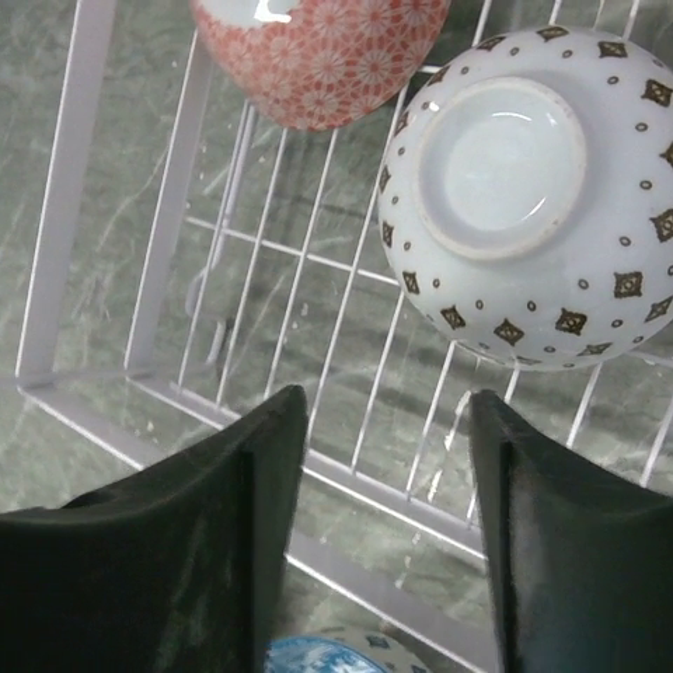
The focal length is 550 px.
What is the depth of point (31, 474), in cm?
41.5
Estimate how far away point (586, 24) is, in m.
0.229
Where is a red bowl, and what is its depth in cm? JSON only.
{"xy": [316, 63], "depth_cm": 19.8}
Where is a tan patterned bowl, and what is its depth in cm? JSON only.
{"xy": [555, 175], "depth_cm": 13.9}
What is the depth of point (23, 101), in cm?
40.6
